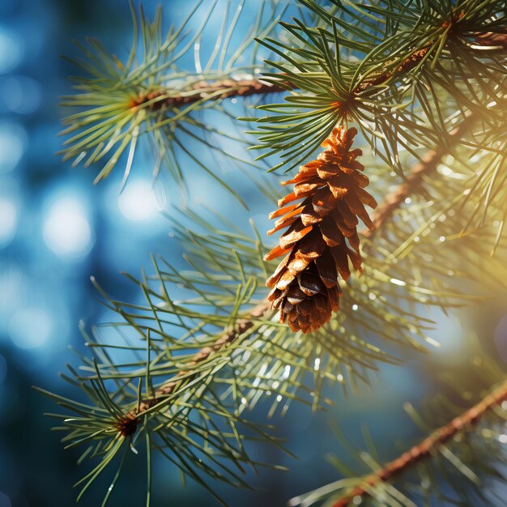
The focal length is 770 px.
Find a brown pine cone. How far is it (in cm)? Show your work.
Position in the image: (319, 234)
Edges: (295, 330), (345, 129)
Span in the image = √((345 - 295)² + (330 - 129)²) = 207 px
Real span ≈ 8.3 cm
Distance = focal length × real span / span in the image = 770 × 8.3 / 207 = 30.9 cm
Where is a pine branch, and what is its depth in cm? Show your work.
Position in the image: (266, 305)
Edges: (121, 429), (470, 121)
Span in the image = √((470 - 121)² + (429 - 121)²) = 465 px
Real span ≈ 22.1 cm
Distance = focal length × real span / span in the image = 770 × 22.1 / 465 = 36.6 cm
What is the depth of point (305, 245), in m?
0.308
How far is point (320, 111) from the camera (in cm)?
30.1
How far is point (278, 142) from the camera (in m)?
0.304
